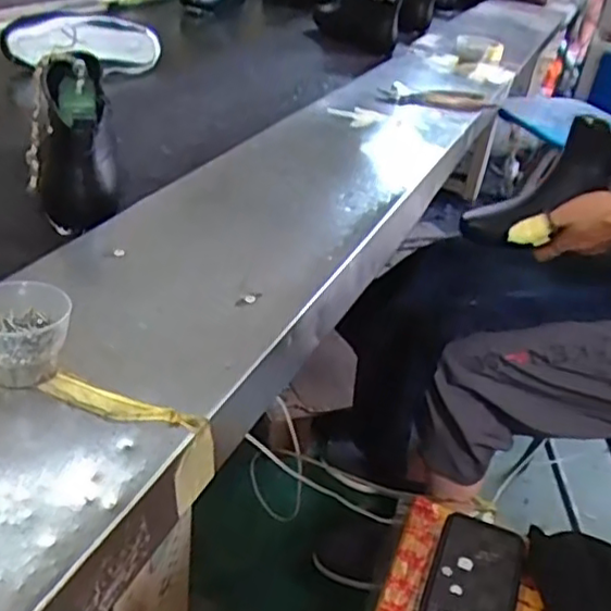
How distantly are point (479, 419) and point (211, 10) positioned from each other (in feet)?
4.038

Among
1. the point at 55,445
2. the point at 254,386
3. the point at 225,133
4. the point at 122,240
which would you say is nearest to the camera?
the point at 55,445

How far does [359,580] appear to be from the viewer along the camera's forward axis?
1.170m

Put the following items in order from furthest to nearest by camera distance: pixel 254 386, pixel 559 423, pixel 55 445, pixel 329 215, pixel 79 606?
1. pixel 559 423
2. pixel 254 386
3. pixel 329 215
4. pixel 55 445
5. pixel 79 606

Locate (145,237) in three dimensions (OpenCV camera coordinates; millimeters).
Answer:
(-149, -63, 643)

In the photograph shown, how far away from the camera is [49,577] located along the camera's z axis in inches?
13.45

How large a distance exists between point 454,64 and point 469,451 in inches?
34.28

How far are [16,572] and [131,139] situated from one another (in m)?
0.690

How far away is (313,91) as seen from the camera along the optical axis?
1242mm

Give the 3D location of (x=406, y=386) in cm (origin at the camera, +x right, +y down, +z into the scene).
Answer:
(14.6, 11.8, 100.9)

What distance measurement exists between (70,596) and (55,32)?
0.993 meters

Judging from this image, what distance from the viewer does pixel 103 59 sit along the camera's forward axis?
118.7cm

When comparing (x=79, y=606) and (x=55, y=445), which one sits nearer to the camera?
(x=79, y=606)

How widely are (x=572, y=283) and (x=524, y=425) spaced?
20.9 centimetres

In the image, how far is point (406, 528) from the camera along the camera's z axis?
0.705m

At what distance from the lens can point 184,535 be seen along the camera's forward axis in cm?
82.7

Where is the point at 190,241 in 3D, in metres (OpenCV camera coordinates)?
(-0.107, -0.059, 0.648)

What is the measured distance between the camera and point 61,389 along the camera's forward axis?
0.454m

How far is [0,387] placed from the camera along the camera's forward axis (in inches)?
17.72

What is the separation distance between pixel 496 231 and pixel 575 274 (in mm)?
126

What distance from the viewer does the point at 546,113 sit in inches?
63.94

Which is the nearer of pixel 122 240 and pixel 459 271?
pixel 122 240

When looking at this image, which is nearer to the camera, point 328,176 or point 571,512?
point 328,176
